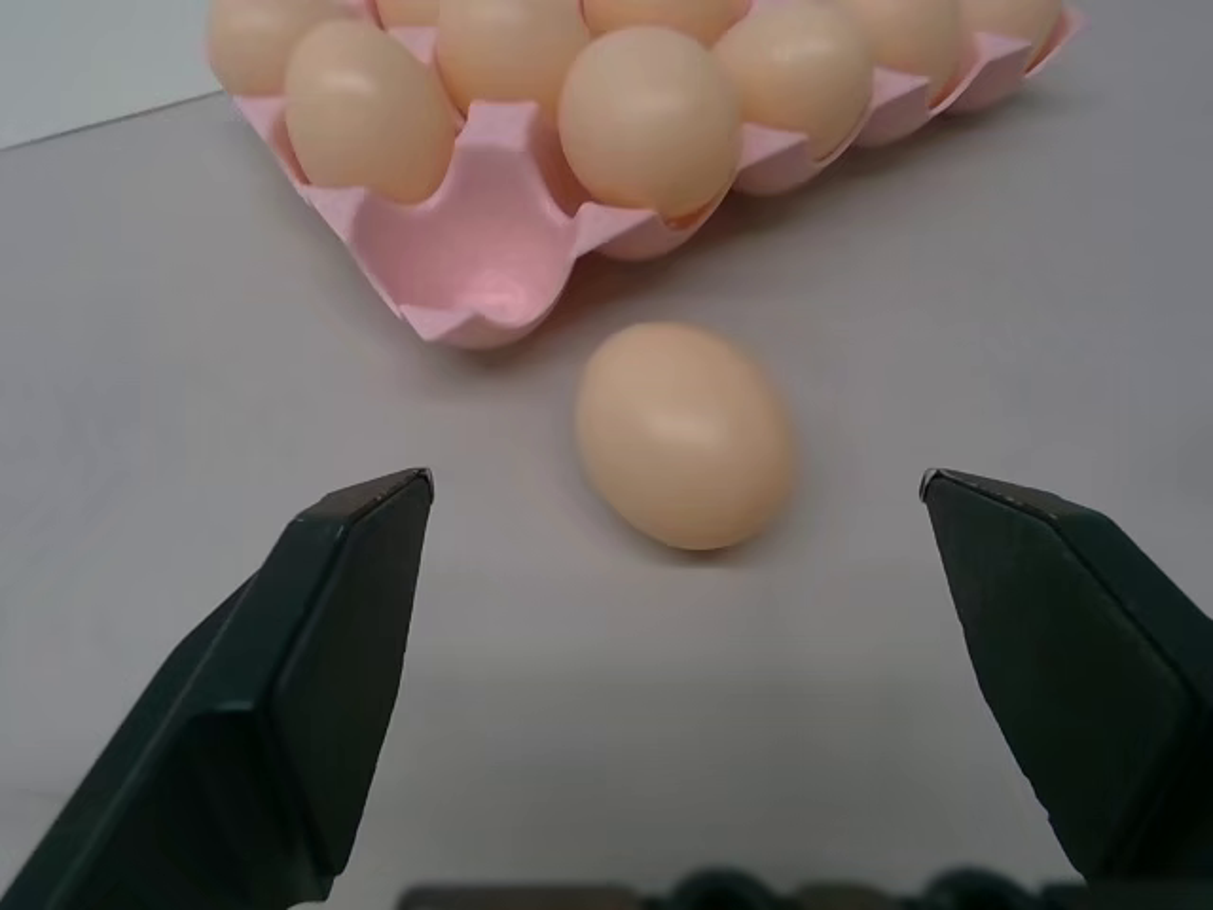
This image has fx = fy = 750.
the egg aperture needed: 40 mm.
